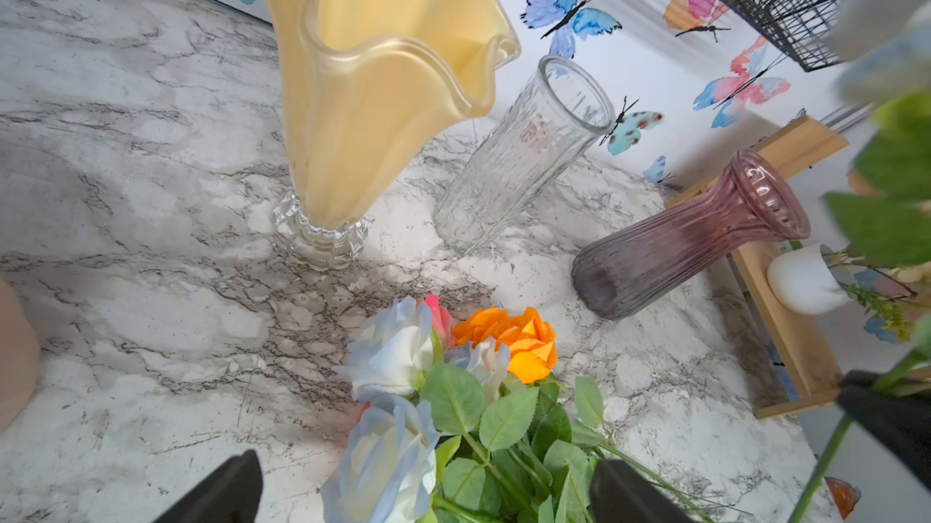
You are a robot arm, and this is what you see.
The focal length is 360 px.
Q: Would moving the gripper 4.4 in in its pointing direction leave it still before the pale blue-white rose at (375, 495)? Yes or no?
A: no
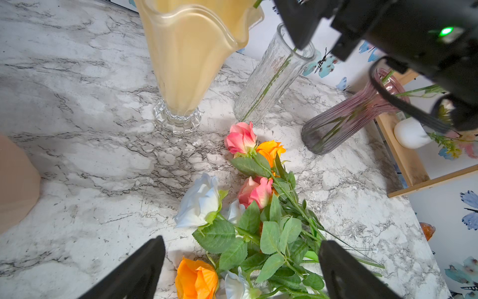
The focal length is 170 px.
Q: Would moving the gripper 0.98 in in its pointing direction leave it still before the orange rose at (196, 280)? Yes or no?
A: yes
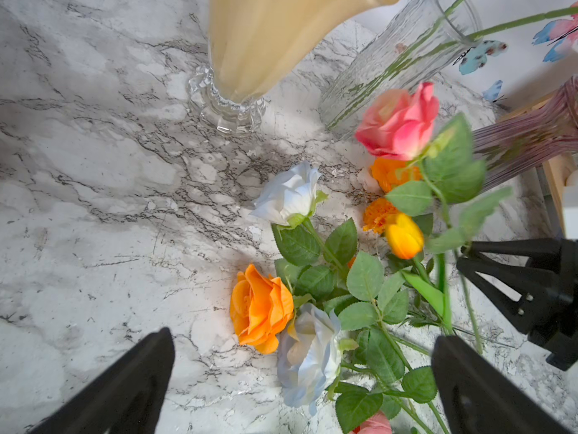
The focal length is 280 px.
Q: Would moving the gripper 3.1 in in its pointing direction leave it still before the green stem at (430, 403)? Yes or no?
A: yes
